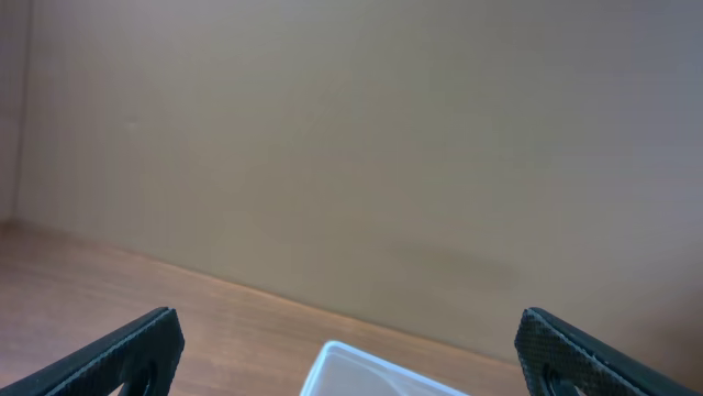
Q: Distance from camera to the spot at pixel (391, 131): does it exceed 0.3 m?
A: yes
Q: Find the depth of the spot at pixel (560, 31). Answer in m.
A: 0.545 m
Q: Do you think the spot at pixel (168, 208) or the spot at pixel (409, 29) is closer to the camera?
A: the spot at pixel (409, 29)
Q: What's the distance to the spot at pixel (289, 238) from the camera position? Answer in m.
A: 0.662 m
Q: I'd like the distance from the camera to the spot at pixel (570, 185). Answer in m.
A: 0.620 m
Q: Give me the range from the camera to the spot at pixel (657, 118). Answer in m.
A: 0.584 m
